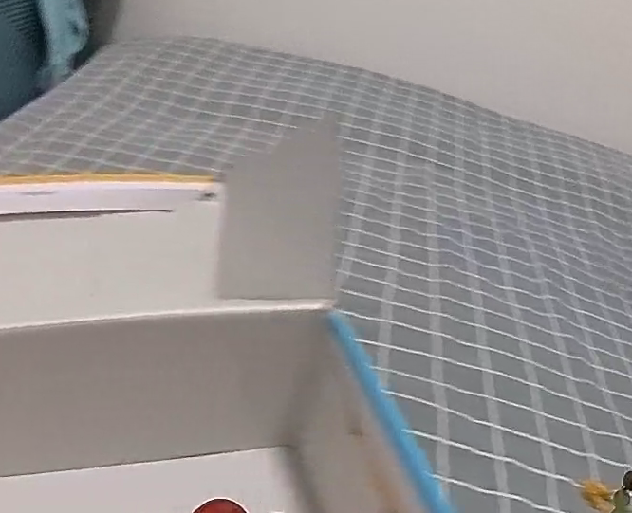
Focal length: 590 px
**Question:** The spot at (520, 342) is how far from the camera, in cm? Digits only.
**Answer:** 57.3

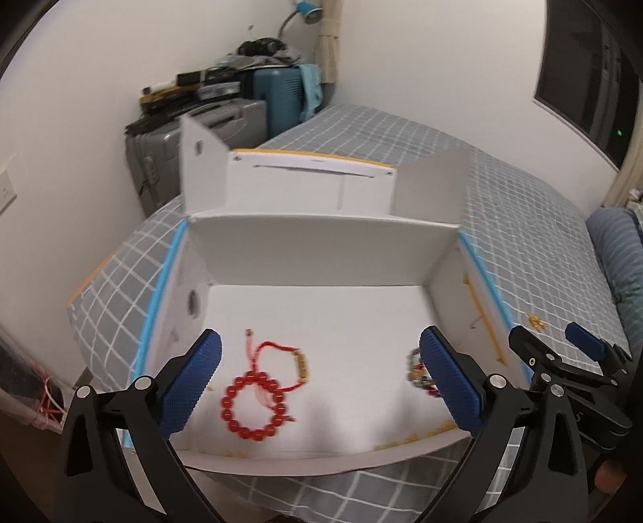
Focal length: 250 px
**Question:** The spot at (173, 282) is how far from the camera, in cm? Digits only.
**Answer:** 19.6

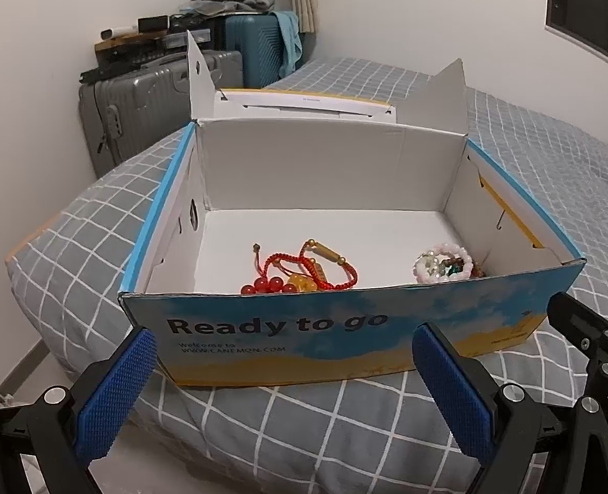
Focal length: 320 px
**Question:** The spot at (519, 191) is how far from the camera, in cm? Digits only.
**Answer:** 26.6

